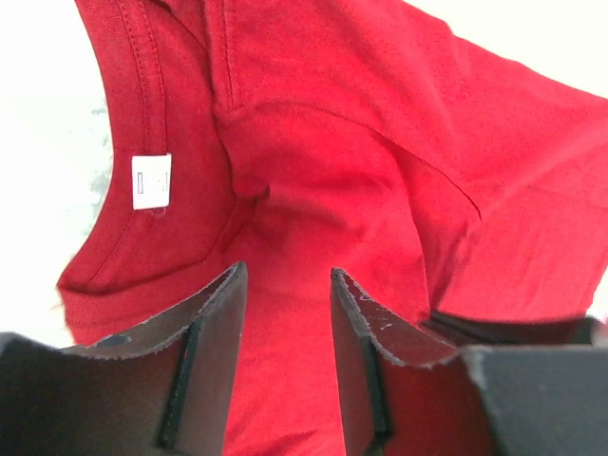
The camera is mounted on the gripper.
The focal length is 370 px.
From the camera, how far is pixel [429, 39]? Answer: around 24.0 cm
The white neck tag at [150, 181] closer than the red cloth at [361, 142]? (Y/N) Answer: Y
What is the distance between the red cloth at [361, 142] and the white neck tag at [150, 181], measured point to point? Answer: around 13.2 cm
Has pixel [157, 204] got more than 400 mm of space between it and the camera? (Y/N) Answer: N
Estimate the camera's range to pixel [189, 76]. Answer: around 18.1 cm
